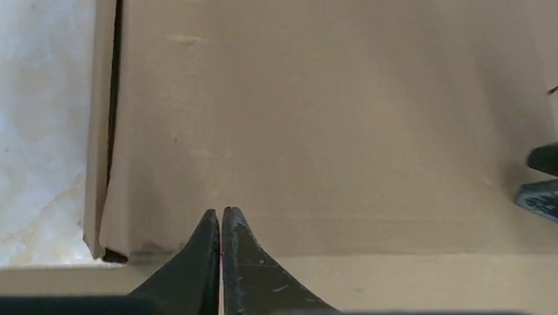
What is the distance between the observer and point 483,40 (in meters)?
0.280

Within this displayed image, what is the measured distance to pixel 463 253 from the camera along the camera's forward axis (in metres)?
0.237

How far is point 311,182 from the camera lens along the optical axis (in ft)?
0.676

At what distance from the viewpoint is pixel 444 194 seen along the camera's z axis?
0.239 metres

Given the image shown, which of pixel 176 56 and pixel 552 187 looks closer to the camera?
pixel 176 56

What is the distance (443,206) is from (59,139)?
0.205 metres

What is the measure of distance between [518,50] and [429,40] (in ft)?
0.223

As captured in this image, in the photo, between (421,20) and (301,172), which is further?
(421,20)

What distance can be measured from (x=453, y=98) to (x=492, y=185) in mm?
48

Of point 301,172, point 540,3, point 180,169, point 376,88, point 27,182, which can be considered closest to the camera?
point 180,169

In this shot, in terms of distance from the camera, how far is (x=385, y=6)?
0.249 metres

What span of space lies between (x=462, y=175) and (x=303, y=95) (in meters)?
0.093

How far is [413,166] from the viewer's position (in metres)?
0.234

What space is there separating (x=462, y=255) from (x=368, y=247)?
0.177ft

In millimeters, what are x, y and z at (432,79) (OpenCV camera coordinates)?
(76, -39, 252)

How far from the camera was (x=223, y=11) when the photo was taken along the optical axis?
0.205m

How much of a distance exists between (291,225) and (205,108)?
0.058m

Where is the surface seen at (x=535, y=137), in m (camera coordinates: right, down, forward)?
(0.138, -0.011, 0.278)

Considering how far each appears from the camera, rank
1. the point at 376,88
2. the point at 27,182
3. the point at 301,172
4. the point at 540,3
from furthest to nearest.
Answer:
the point at 540,3 > the point at 27,182 > the point at 376,88 > the point at 301,172

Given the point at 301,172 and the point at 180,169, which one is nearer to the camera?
the point at 180,169

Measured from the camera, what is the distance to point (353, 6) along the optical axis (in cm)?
23.9

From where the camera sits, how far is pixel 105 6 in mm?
251

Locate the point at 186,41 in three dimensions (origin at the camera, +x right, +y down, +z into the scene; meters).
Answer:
(-0.038, -0.047, 0.193)
